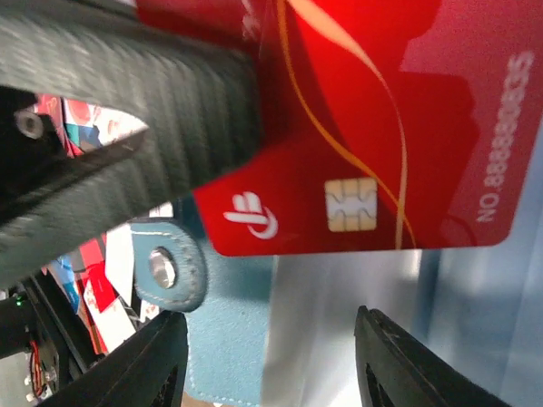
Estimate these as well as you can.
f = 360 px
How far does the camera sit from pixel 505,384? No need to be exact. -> 4 inches
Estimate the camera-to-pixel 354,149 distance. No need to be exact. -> 2 inches
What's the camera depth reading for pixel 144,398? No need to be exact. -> 3 inches
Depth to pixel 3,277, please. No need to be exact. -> 2 inches
